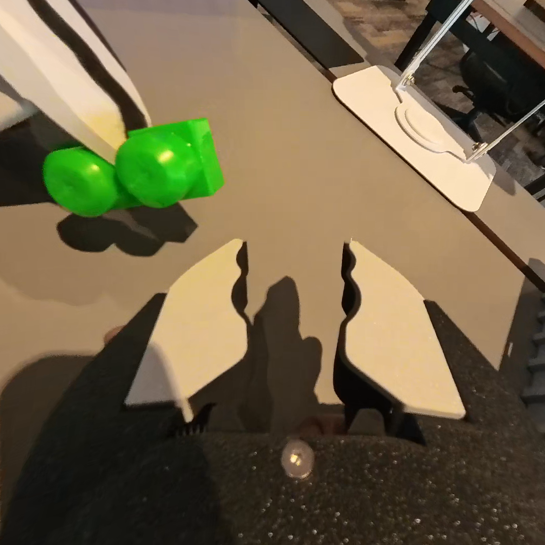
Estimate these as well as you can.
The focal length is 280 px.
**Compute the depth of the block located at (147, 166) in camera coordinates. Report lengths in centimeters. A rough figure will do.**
Approximately 11 cm.

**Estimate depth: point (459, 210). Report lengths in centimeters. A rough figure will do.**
Approximately 30 cm.

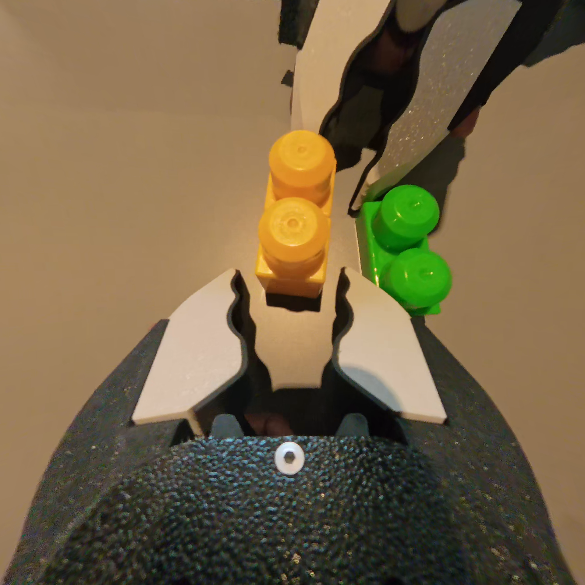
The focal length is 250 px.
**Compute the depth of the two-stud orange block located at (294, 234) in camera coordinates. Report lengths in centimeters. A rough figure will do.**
Approximately 9 cm.

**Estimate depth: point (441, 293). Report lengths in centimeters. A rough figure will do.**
Approximately 10 cm.

